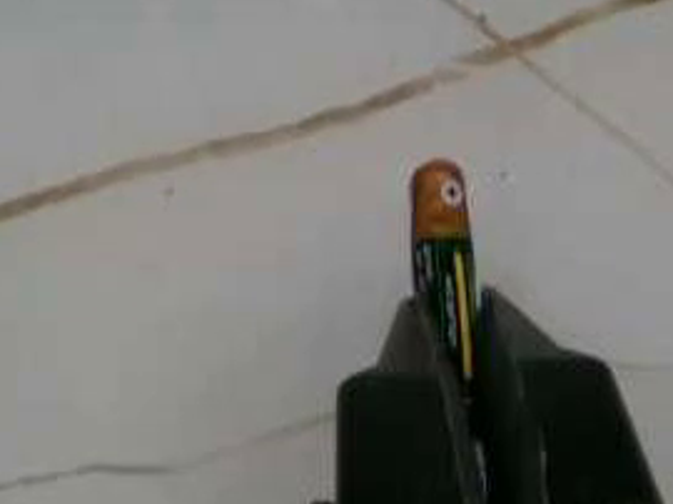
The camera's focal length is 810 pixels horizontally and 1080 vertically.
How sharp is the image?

The image is rather blurry and low in resolution.

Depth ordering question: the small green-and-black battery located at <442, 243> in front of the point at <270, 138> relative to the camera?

Yes

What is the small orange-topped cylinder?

It looks like a battery

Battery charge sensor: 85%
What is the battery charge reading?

85%

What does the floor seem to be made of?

It seems to be made of pale tiles with brownish grout lines.

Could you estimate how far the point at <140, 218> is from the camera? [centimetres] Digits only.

17.4

